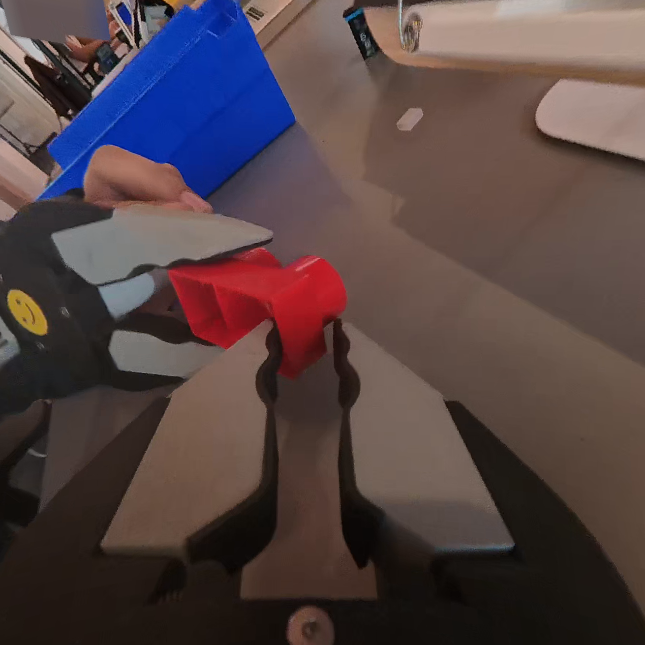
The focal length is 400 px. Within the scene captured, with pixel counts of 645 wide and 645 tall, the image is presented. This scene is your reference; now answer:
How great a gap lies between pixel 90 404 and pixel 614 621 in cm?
36.8

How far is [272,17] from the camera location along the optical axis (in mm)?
649

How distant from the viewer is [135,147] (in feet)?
1.209

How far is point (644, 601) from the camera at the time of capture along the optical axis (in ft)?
0.361

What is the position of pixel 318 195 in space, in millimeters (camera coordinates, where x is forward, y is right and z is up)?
(319, -5, 97)

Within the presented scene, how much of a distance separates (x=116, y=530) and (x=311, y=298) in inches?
3.38

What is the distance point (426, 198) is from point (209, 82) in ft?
0.758

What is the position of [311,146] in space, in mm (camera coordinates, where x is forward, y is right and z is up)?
(369, -12, 153)

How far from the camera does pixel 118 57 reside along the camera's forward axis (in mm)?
1916

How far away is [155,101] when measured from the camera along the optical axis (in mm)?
351

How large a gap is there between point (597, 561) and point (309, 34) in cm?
61.6

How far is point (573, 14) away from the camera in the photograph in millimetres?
113

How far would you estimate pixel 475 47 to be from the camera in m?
0.140

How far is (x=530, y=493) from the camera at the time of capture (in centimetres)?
7.1

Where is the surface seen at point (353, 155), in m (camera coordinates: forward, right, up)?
(0.323, 0.022, 0.127)

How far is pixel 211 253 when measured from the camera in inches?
5.90

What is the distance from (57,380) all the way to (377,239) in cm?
23.3
